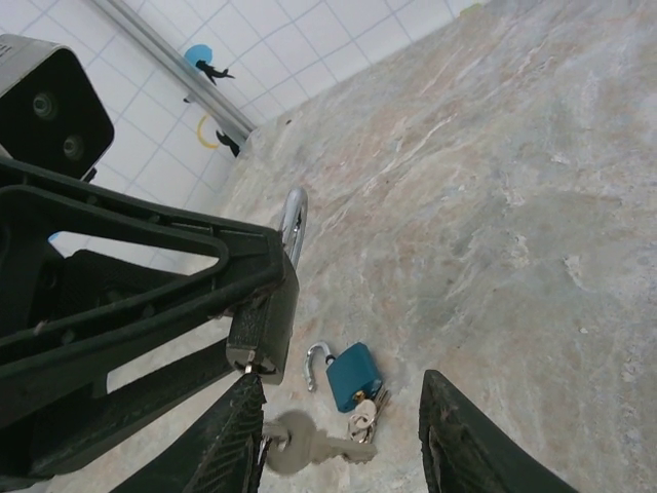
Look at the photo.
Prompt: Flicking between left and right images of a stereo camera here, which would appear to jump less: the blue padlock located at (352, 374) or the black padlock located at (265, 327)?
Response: the blue padlock

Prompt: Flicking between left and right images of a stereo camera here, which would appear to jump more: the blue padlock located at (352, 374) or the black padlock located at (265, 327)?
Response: the black padlock

